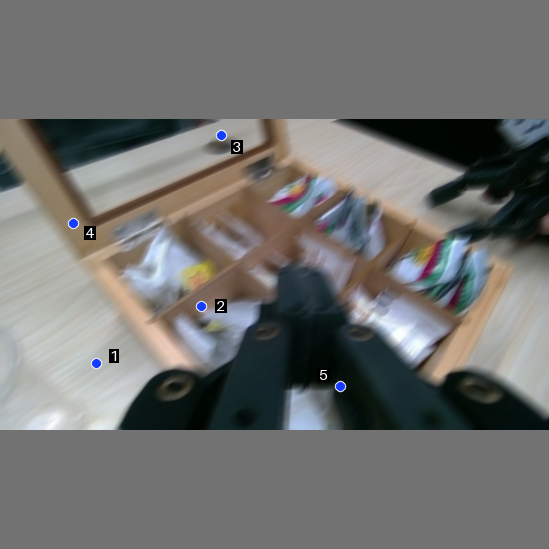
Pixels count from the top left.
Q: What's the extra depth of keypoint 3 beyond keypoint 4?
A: 31.0 cm
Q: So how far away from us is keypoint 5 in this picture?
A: 7.9 cm
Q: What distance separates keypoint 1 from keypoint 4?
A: 11.3 cm
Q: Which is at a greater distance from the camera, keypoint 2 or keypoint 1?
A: keypoint 1
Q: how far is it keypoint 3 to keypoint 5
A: 52.2 cm
